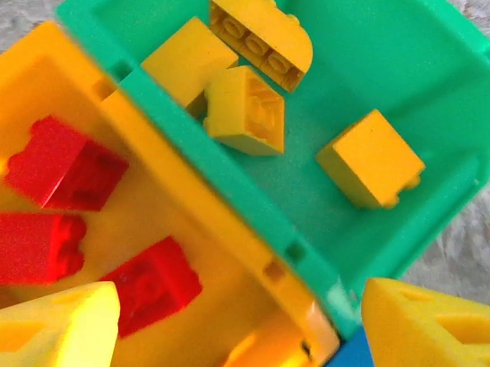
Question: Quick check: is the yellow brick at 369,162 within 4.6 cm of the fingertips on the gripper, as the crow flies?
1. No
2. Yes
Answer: 1

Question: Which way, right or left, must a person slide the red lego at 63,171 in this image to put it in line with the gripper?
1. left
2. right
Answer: 2

